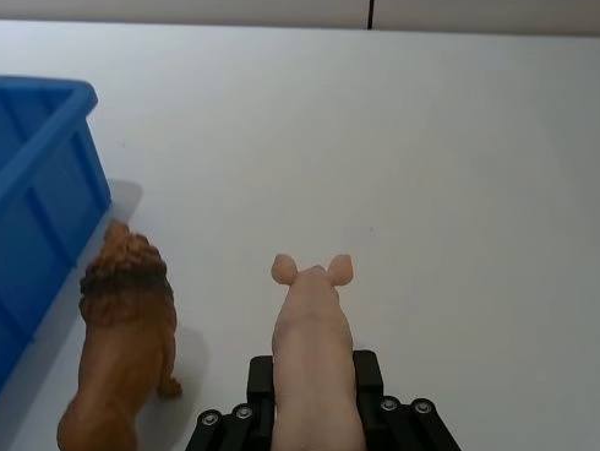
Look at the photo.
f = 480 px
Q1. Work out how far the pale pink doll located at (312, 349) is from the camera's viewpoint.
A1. The depth is 155 mm.

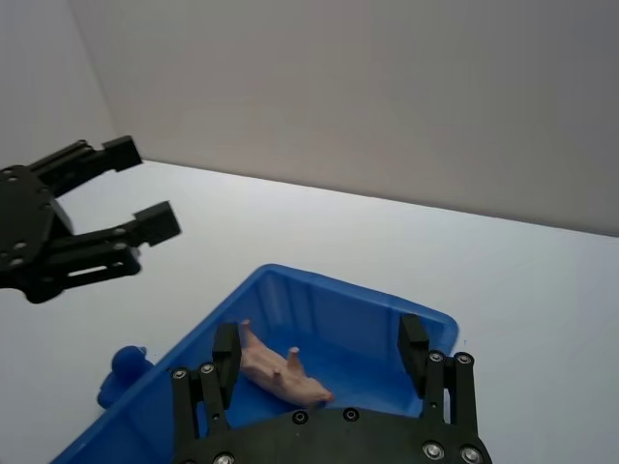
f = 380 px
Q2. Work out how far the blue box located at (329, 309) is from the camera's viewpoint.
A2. The depth is 328 mm.

